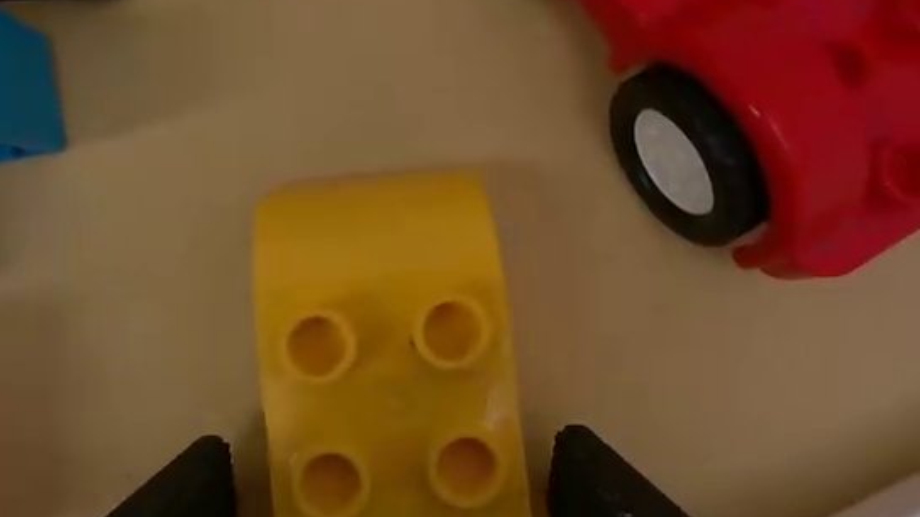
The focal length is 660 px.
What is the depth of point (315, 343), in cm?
8.2
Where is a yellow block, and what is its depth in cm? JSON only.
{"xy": [395, 409], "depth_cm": 8.0}
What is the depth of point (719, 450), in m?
0.102
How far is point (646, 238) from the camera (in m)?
0.106
